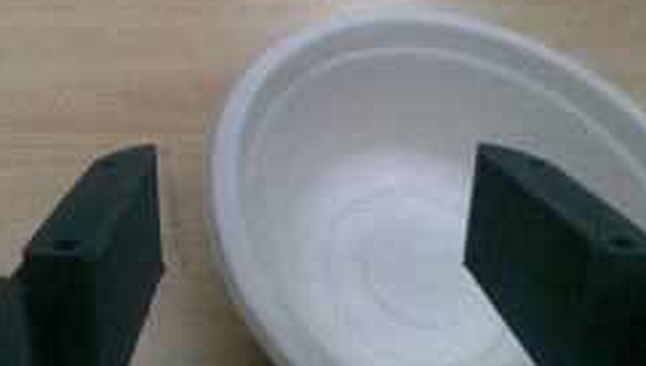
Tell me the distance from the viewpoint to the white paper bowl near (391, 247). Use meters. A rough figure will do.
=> About 0.19 m from the camera.
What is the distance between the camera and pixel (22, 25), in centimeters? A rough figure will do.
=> About 20 cm.
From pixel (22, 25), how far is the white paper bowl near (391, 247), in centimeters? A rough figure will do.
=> Approximately 16 cm.
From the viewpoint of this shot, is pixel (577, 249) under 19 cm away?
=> yes
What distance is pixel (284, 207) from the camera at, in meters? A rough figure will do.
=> The camera is 0.17 m from pixel (284, 207).
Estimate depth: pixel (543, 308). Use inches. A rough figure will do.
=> The depth is 3 in.
